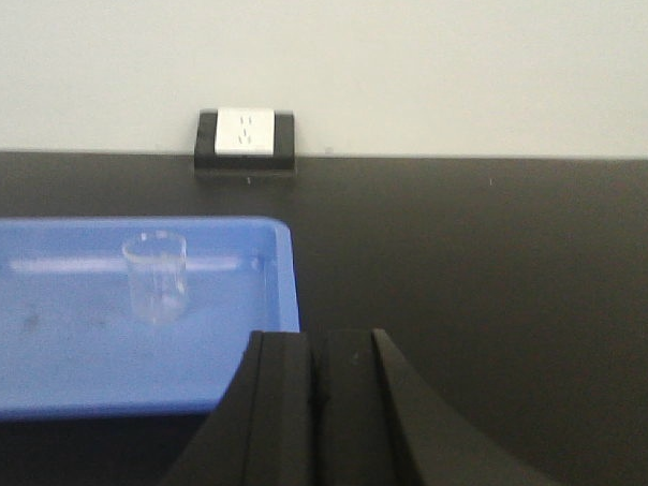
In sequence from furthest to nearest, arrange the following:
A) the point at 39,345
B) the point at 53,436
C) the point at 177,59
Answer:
the point at 177,59
the point at 39,345
the point at 53,436

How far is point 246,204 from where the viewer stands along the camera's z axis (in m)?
0.67

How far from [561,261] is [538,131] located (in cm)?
36.5

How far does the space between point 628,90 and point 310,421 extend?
91.7 centimetres

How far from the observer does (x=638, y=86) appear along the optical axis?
0.83 metres

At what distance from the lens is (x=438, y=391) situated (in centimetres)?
38.3

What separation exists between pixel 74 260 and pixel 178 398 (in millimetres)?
254

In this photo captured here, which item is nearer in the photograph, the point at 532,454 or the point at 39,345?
the point at 532,454

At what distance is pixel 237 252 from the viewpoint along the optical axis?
53.8 cm

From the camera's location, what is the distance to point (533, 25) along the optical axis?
30.76 inches

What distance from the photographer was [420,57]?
0.80 meters

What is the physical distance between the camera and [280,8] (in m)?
0.76

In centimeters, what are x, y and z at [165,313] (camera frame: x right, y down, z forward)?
(-12.7, 5.7, 42.9)

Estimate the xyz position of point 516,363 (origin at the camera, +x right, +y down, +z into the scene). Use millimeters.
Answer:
(147, 92, 412)

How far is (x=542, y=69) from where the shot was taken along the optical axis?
80.9 cm

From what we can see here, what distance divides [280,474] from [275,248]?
44.0 cm

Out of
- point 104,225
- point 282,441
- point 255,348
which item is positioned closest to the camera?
point 282,441

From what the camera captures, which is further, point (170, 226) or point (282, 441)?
point (170, 226)

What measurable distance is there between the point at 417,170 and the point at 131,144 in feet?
1.47

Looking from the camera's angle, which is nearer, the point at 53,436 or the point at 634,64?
the point at 53,436

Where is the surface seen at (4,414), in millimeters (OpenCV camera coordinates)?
(-189, 102, 317)

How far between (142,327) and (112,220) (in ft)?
0.50

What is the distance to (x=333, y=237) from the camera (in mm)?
590
